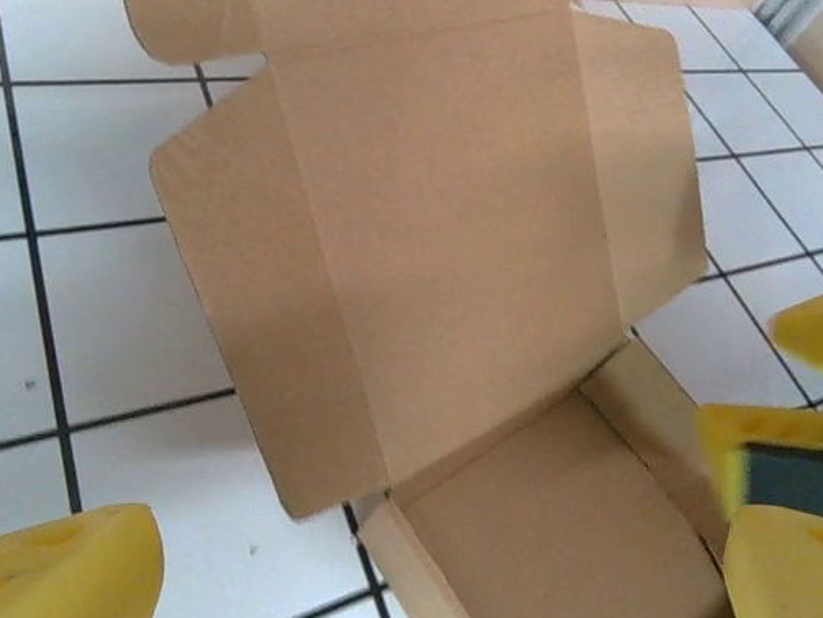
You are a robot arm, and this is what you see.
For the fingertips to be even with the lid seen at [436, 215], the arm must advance 15.2 cm.
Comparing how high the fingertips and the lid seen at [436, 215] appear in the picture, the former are lower.
